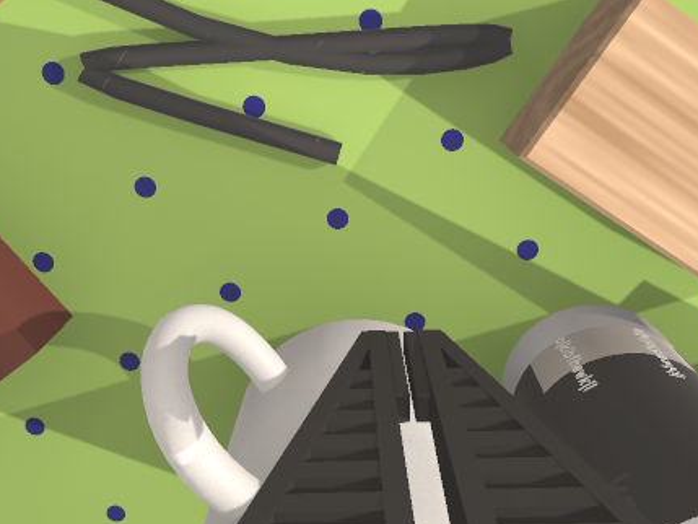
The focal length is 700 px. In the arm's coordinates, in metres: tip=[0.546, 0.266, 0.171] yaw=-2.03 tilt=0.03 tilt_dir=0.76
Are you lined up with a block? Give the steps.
Block: pixel (695, 152)
Where the gripper would land: (388, 225)
Error right in the image: about 0.074 m
Error up in the image: about 0.027 m
Image right, in the arm's axes = (cos(yaw), sin(yaw)) = (cos(-2.03), sin(-2.03)) = (-0.443, -0.896)
Image up, in the arm's axes = (-sin(yaw), cos(yaw)) = (0.896, -0.443)
Move = error right * image right + error up * image up = 0.074 * (-0.443, -0.896) + 0.027 * (0.896, -0.443) = (-0.009, -0.078) m
Target = tip + move = (0.546, 0.266) + (-0.009, -0.078) = (0.537, 0.188) m
Distance to move = sqrt((-0.009)^2 + (-0.078)^2) = 0.079 m
Lined up (within 0.02 m)? 0.079 >= 0.02, so no
